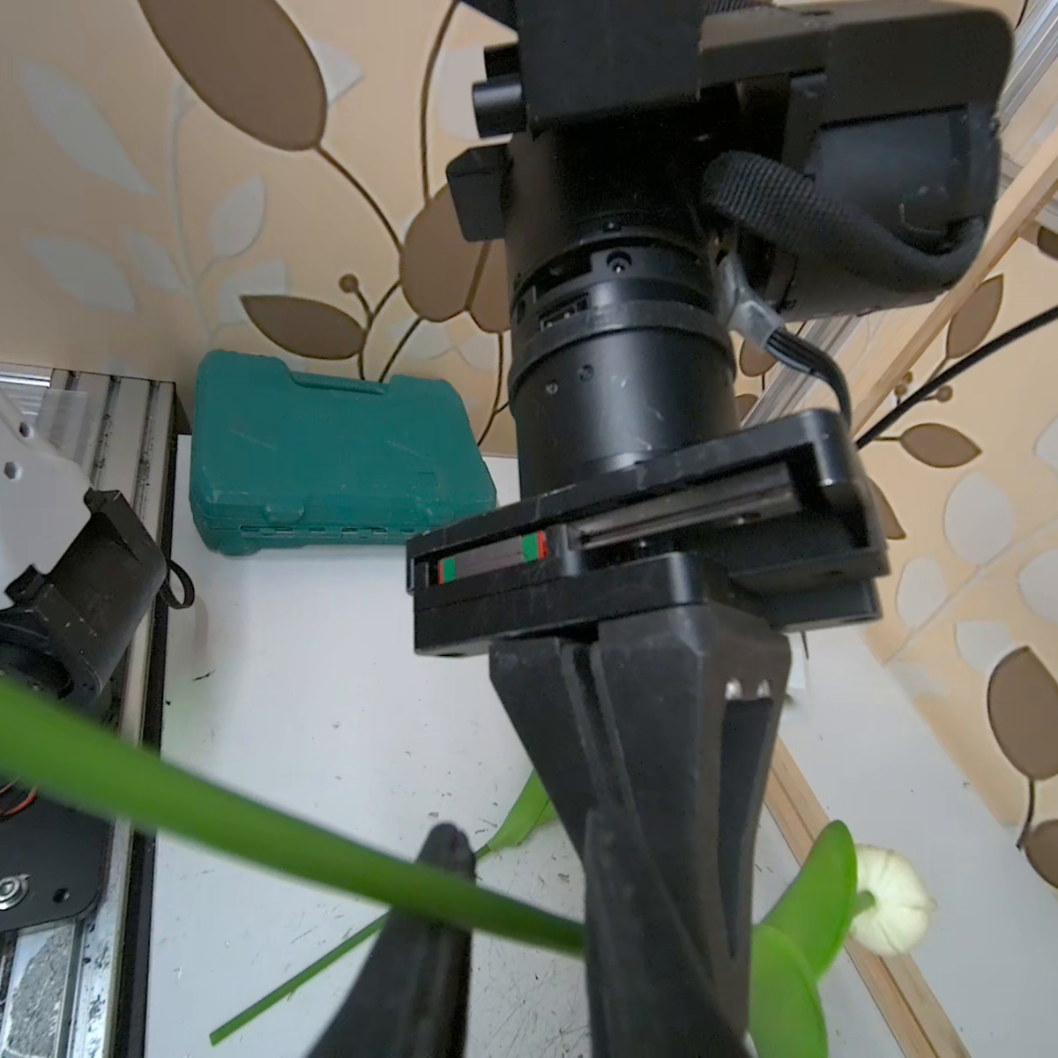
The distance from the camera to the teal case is 49.9 centimeters.
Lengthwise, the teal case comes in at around 24.5 centimeters.
